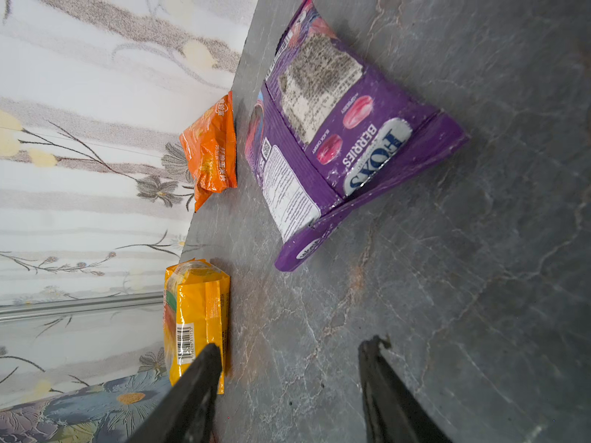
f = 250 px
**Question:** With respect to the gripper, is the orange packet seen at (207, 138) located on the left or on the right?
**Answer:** Pretty sure it's left.

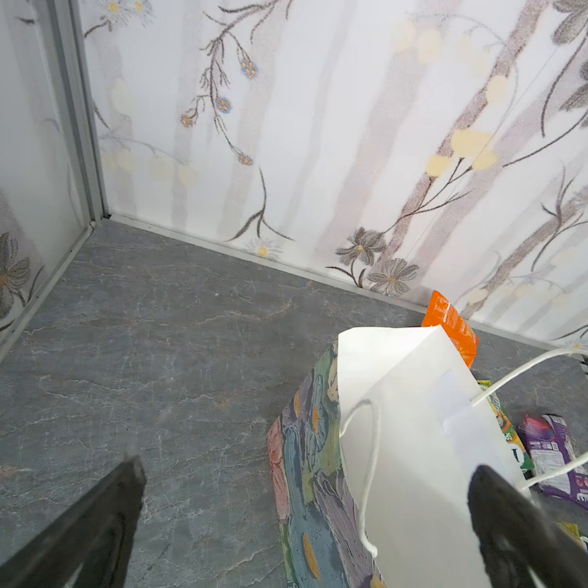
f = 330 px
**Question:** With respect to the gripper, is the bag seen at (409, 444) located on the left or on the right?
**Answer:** Pretty sure it's right.

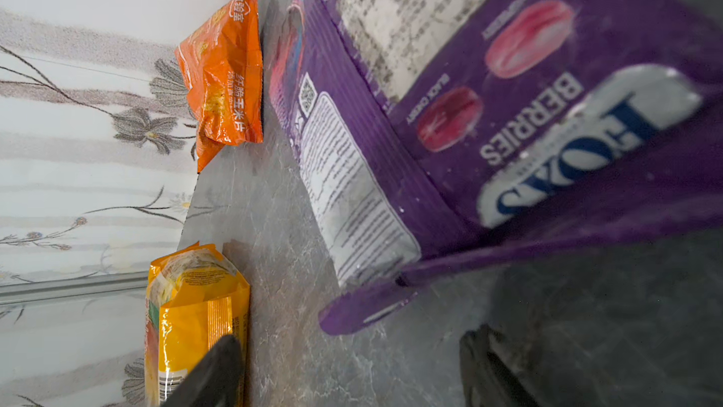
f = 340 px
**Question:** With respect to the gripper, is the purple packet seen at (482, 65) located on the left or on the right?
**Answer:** Pretty sure it's right.

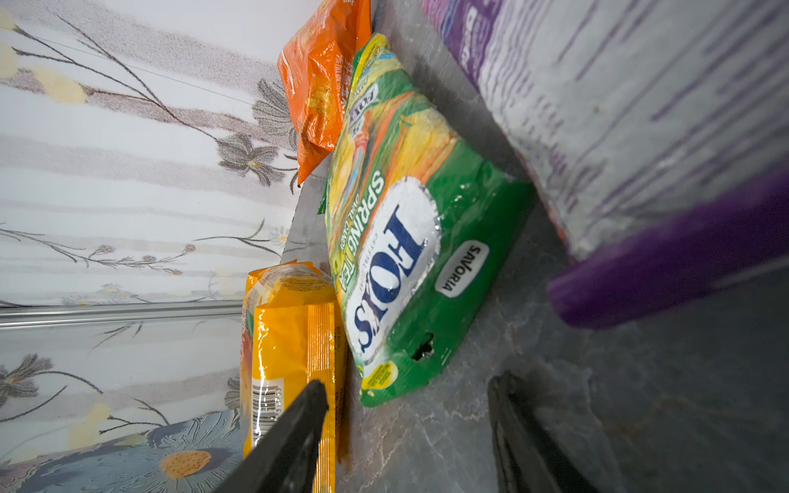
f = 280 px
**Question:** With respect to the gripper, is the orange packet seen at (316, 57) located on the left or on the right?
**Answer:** Pretty sure it's left.

